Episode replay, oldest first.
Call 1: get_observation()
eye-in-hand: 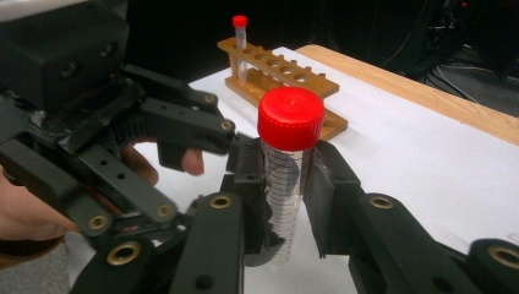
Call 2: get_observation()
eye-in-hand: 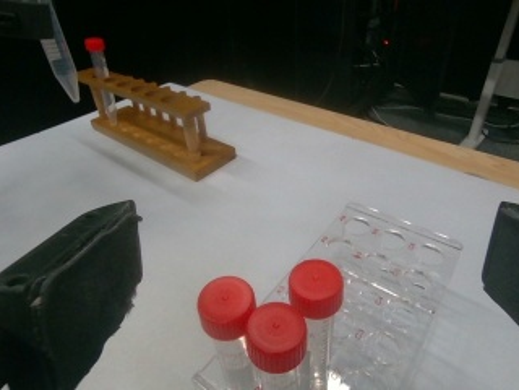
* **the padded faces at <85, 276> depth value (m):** 0.068
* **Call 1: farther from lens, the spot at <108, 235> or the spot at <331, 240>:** spot at <108, 235>
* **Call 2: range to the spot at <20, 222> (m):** 0.375
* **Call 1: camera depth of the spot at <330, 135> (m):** 0.366
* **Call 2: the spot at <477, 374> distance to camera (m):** 0.217
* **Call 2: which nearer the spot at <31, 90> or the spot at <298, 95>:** spot at <31, 90>
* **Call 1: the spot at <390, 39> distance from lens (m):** 1.386
